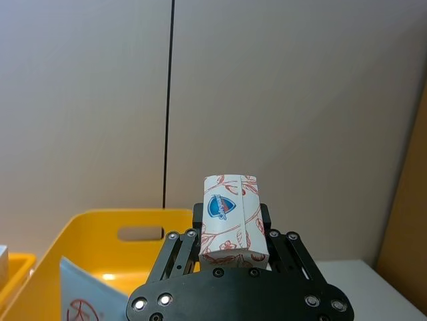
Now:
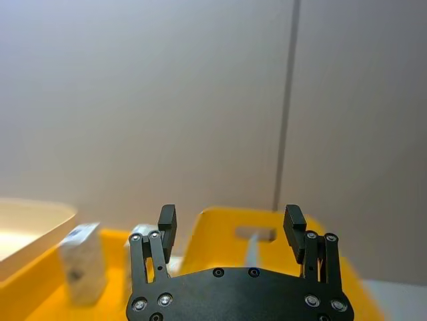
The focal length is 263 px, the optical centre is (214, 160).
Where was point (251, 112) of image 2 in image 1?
[130, 98]
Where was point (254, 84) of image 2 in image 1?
[131, 66]
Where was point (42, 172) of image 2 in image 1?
out of view
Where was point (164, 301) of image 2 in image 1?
on the gripper
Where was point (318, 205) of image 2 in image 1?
hidden
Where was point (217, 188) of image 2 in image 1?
[95, 186]
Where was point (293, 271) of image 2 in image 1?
hidden
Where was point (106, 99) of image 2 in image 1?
out of view
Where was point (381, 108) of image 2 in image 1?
[266, 98]
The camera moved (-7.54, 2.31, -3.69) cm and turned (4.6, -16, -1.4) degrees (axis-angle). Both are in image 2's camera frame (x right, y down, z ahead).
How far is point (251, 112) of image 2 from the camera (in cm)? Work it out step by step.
Match in image 1: (130, 98)
Lens distortion: small
With the camera's turn undone = (130, 98) rotated by (-4.6, 16, 1.4) degrees = (208, 121)
Shift in x = 208 - 251 = -43 px
Pixels from centre = 208 - 214 = -6 px
Depth = (focal length * move right - pixels from centre * move ahead) / shift = (263 * (-7.54) - (-6) * (-3.69)) / (-43) = (-1983.02 - 22.14) / (-43) = -2005.16 / (-43) = 46.6 cm
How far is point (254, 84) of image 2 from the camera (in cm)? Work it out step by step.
Match in image 1: (131, 66)
Lens distortion: small
With the camera's turn undone = (131, 66) rotated by (-4.6, 16, 1.4) degrees = (210, 92)
Shift in x = 210 - 254 = -44 px
Pixels from centre = 210 - 214 = -4 px
Depth = (focal length * move right - pixels from centre * move ahead) / shift = (263 * (-7.54) - (-4) * (-3.69)) / (-44) = (-1983.02 - 14.76) / (-44) = -1997.78 / (-44) = 45.4 cm
